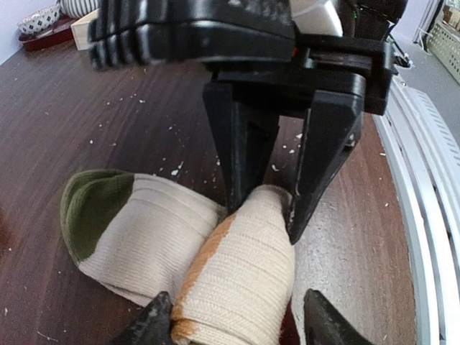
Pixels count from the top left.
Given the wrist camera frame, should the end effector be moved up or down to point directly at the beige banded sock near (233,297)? Up, in its own frame.
